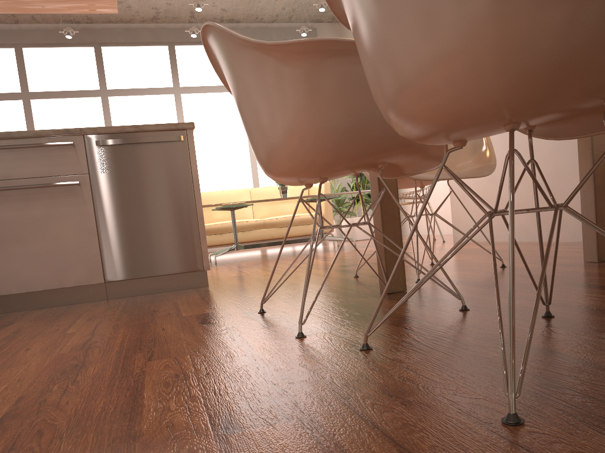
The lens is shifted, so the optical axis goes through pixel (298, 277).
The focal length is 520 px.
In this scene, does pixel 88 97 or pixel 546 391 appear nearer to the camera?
pixel 546 391

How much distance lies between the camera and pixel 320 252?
203 inches

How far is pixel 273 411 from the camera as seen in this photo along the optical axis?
82cm

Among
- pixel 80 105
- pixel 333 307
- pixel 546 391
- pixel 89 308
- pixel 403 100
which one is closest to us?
pixel 546 391

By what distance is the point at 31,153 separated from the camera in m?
2.62

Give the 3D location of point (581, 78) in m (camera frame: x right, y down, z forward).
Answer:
(0.40, -0.28, 0.74)

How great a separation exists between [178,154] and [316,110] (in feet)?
5.42

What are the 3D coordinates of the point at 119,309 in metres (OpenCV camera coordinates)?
(-0.80, 0.14, 2.31)

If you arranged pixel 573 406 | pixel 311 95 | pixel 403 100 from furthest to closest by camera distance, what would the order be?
pixel 311 95 > pixel 403 100 > pixel 573 406

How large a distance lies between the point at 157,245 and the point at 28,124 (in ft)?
18.5

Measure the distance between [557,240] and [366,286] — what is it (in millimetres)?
1150

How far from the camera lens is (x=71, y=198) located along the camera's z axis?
268 centimetres

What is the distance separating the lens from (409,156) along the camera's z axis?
148cm

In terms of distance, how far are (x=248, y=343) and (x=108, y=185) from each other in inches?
69.5

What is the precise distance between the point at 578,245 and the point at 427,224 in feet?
3.40

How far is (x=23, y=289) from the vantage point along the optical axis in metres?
2.65

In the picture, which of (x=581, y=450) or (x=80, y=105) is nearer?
(x=581, y=450)

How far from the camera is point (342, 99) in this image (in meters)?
1.32

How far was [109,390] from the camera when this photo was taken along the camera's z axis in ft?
3.39

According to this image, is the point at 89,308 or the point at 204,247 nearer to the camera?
the point at 89,308

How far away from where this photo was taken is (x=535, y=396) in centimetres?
76

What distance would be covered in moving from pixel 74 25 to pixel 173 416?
26.2 ft

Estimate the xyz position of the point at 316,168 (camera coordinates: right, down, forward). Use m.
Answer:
(0.05, -0.29, 1.41)
